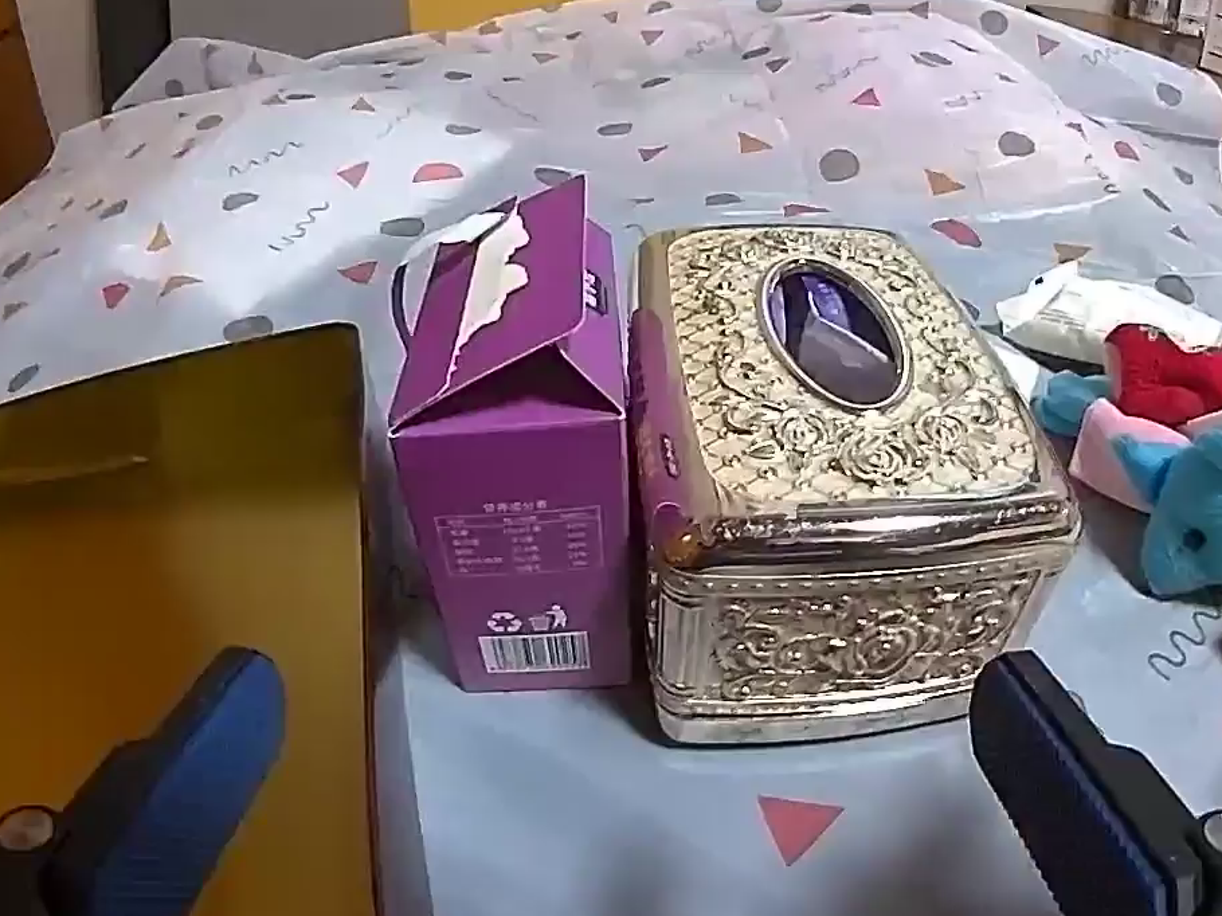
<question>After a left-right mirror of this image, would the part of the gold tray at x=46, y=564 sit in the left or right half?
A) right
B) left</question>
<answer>A</answer>
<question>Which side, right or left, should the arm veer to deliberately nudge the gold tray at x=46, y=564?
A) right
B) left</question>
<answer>B</answer>
